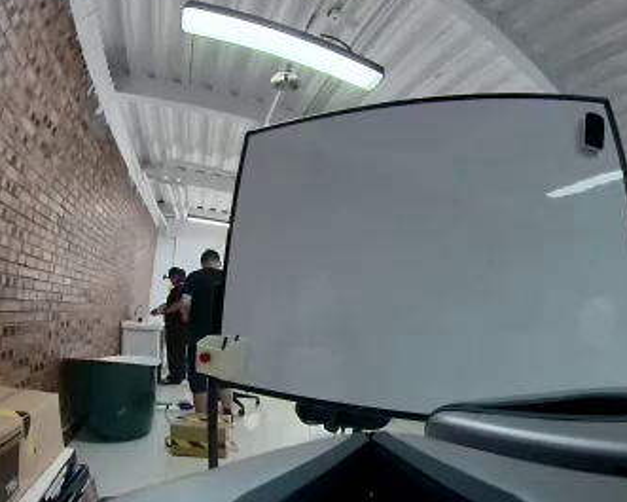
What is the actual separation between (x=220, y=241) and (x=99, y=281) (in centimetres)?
232.7

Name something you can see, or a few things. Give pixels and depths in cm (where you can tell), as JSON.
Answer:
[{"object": "large whiteboard", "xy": [436, 254], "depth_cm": 65.7}, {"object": "person", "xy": [205, 319]}]

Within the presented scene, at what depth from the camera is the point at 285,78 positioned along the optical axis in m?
1.829

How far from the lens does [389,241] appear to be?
725 mm

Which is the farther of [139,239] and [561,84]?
[139,239]

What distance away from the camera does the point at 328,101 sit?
2529 mm

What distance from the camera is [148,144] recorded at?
132.20 inches

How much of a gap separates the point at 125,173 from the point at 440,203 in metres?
3.268

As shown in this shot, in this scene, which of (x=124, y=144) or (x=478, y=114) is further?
(x=124, y=144)

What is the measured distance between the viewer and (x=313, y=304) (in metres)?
0.784

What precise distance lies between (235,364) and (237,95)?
8.361 feet

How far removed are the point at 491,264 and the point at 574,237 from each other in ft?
0.718

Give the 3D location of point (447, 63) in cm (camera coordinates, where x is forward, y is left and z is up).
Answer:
(185.1, -93.6, 144.7)

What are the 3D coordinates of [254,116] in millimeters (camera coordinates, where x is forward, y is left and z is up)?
(2603, 555, 1239)

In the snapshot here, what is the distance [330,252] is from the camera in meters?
0.797

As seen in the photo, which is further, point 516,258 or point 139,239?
point 139,239

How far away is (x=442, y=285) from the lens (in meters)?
0.633

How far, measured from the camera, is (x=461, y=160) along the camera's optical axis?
687 mm
